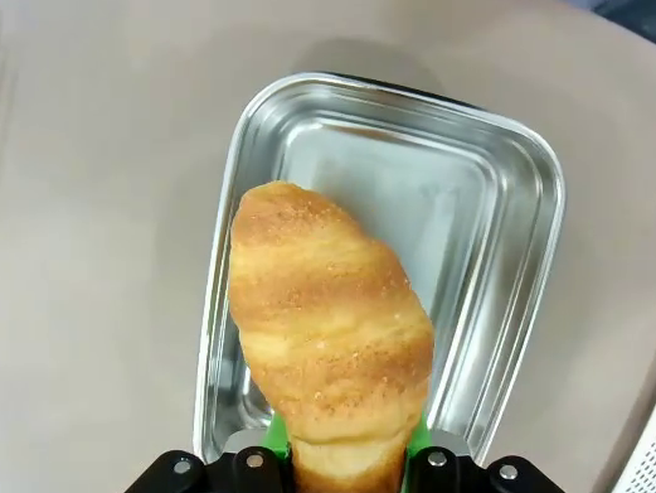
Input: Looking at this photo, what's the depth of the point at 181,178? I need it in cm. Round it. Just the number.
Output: 22
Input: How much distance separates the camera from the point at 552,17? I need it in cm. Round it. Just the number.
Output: 19
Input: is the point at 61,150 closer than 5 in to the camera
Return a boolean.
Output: false
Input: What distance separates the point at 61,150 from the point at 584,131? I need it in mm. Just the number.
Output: 277
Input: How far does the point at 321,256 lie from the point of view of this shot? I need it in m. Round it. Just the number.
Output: 0.11
